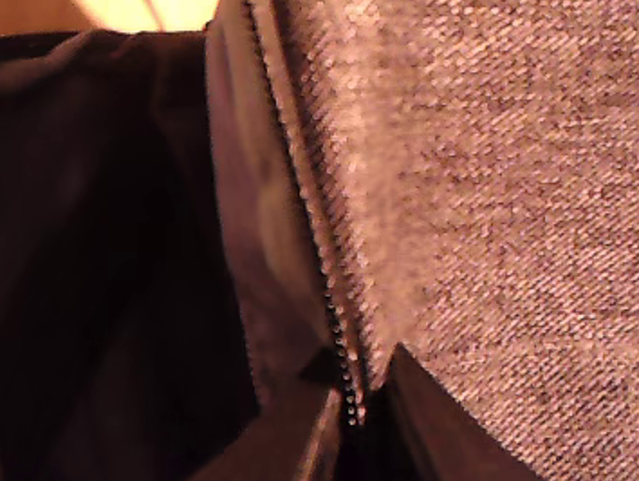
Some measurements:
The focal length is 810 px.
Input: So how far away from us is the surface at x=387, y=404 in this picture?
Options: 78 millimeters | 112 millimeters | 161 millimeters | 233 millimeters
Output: 112 millimeters
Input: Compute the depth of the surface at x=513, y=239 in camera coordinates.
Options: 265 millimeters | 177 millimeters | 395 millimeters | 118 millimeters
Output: 177 millimeters
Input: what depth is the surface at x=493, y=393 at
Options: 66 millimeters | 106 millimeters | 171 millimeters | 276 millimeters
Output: 171 millimeters
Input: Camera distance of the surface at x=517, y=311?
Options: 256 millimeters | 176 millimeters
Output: 176 millimeters
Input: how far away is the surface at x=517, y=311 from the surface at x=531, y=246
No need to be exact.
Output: 15 millimeters
